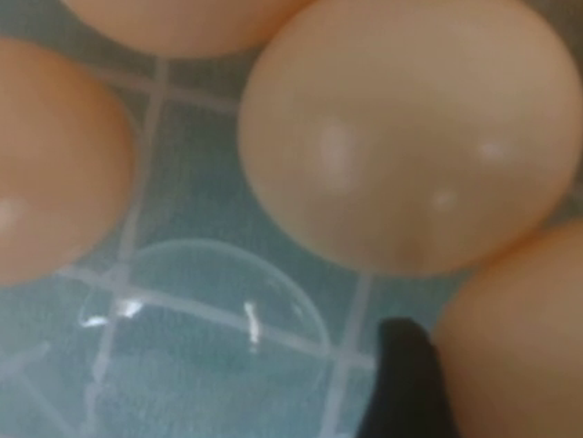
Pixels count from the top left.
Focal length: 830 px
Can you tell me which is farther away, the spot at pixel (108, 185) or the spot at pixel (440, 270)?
spot at pixel (108, 185)

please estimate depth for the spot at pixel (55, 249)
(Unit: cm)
13.9

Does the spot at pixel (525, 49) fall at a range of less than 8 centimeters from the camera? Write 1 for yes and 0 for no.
0

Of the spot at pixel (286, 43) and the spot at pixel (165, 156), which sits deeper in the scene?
spot at pixel (165, 156)

